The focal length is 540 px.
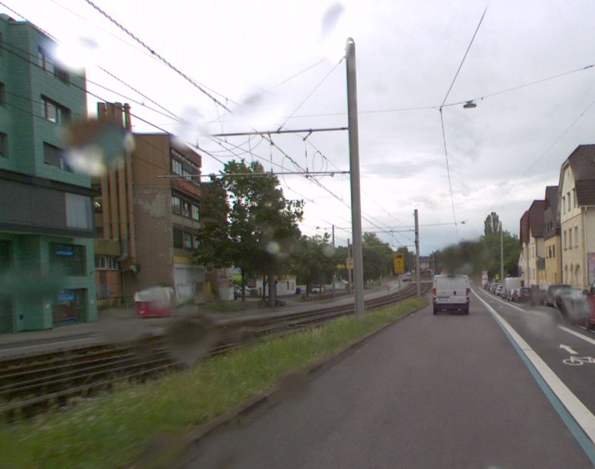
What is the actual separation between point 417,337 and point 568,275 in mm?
36606

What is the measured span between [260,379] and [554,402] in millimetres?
4246

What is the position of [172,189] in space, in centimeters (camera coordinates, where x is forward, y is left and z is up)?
(5515, 1061, 391)

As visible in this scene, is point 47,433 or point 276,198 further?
point 276,198

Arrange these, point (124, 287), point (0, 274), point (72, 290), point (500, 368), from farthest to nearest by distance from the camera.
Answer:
point (124, 287)
point (72, 290)
point (0, 274)
point (500, 368)

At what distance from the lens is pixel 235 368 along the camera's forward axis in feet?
30.6

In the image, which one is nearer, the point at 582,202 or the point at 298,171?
the point at 298,171

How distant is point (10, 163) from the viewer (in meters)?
37.9

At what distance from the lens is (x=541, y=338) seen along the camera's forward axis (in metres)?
14.3

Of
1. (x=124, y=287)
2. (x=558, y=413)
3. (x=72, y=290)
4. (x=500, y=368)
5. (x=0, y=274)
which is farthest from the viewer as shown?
(x=124, y=287)

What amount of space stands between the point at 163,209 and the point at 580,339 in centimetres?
4531

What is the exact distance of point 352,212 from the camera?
2002 centimetres

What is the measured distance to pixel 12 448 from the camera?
5.34 m

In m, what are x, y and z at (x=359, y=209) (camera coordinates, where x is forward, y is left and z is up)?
(20.16, -2.38, 0.89)

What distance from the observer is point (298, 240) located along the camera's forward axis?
58.0 m

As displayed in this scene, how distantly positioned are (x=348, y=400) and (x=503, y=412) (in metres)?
2.20

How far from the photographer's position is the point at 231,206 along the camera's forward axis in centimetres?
5635

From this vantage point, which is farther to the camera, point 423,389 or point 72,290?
point 72,290

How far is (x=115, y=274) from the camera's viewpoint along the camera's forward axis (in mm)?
53117

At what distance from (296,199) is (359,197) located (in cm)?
4521

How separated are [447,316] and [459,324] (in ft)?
19.4

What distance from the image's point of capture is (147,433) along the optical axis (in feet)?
18.0

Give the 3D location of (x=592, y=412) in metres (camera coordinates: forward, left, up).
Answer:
(5.50, -3.41, -2.05)
